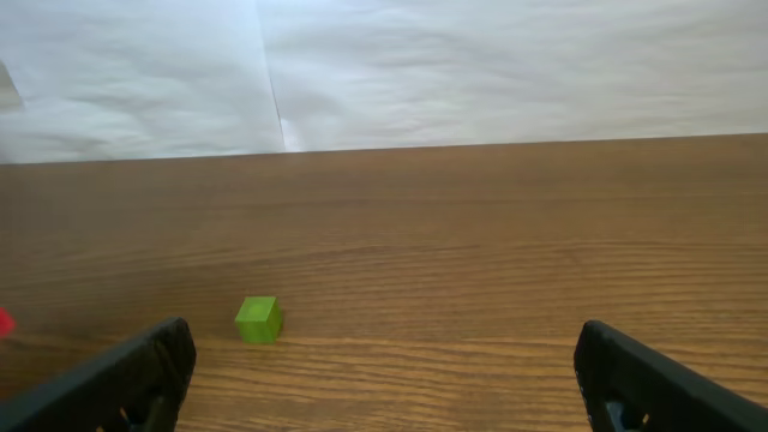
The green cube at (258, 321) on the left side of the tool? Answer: Yes
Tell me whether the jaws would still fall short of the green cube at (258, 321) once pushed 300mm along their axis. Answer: No
